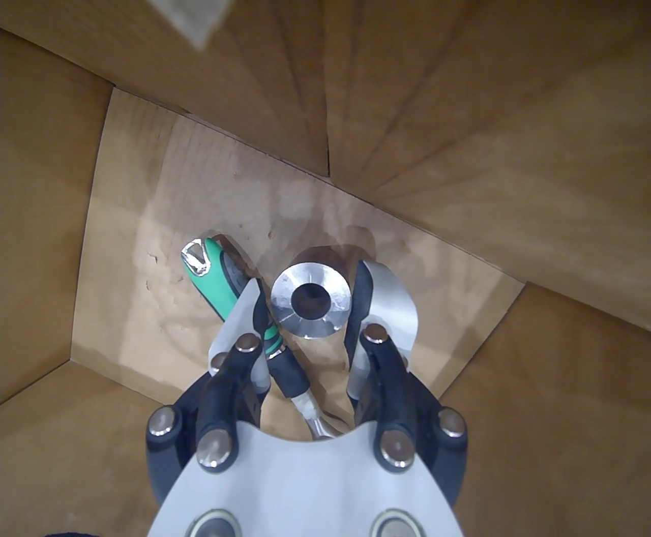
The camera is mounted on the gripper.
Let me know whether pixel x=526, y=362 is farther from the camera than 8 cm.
yes

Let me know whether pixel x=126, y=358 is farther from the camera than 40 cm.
no

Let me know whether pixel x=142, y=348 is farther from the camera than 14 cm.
yes

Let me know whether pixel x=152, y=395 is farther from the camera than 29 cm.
no

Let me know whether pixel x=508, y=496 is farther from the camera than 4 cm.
yes

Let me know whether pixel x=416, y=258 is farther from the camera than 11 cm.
yes

